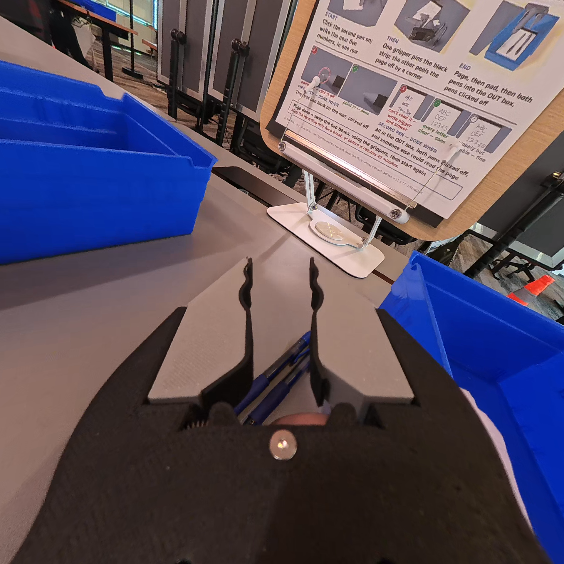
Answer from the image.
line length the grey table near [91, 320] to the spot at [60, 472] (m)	0.174
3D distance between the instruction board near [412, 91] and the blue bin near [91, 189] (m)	0.350
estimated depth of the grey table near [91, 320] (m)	0.188
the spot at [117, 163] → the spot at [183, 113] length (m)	4.718
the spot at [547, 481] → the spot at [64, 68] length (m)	1.271
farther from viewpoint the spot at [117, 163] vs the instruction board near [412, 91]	instruction board near [412, 91]
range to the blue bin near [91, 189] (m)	0.199
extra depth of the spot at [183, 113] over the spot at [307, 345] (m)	3.590
